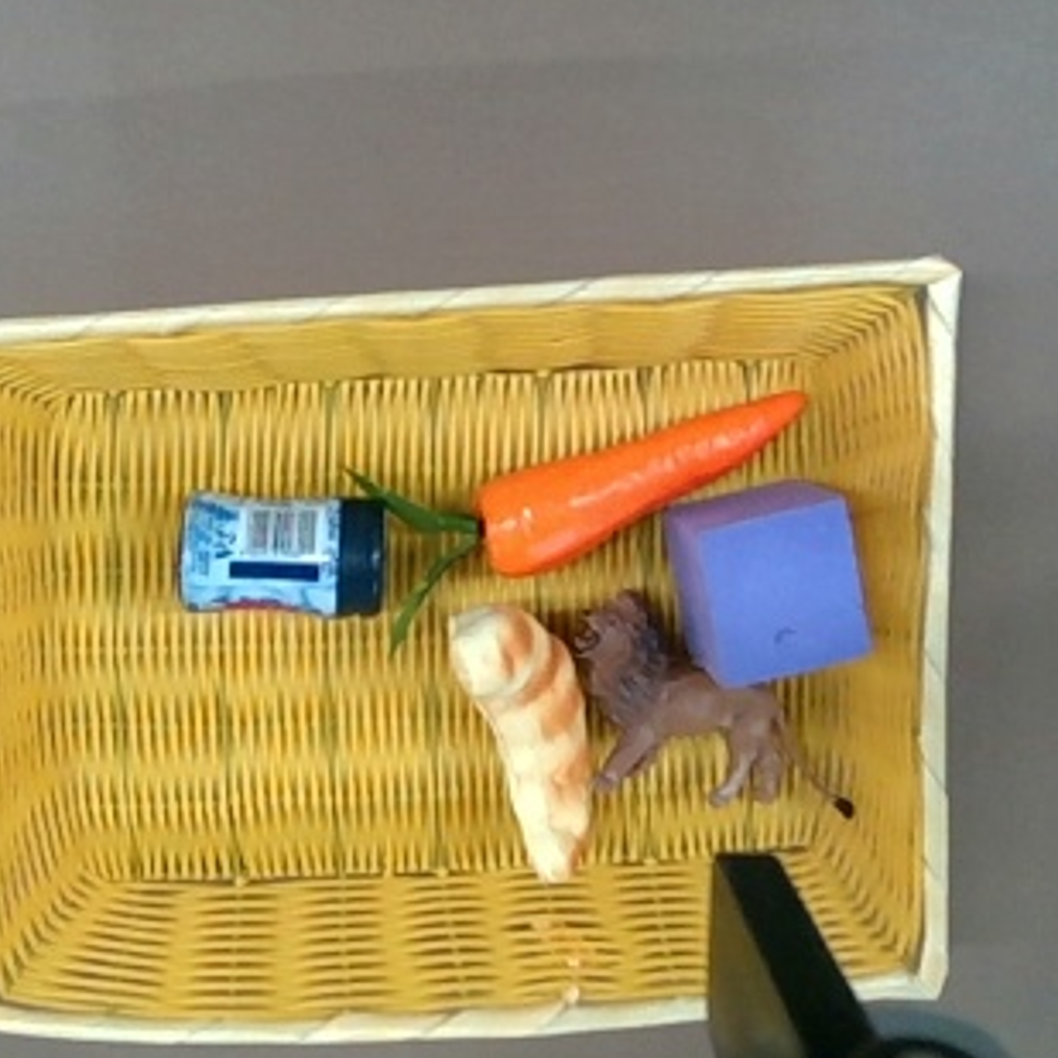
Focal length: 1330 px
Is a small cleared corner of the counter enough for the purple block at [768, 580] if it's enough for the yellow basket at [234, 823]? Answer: yes
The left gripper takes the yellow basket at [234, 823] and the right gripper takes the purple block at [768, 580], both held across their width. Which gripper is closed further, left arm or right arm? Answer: right arm
